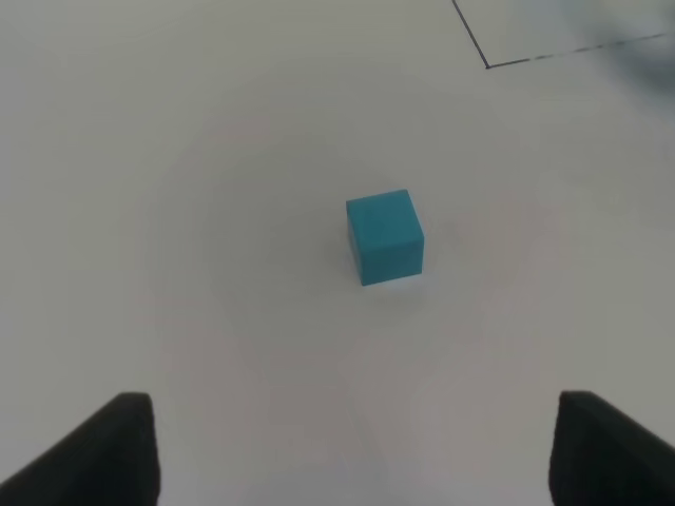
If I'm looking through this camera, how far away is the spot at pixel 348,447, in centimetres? ~35.2 centimetres
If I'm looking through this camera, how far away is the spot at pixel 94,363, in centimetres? ~39.2 centimetres
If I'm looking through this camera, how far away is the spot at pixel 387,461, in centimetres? ~34.7 centimetres
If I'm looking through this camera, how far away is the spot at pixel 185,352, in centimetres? ~39.2 centimetres
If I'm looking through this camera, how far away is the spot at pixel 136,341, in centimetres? ~39.9 centimetres
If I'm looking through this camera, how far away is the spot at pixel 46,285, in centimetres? ~42.8 centimetres
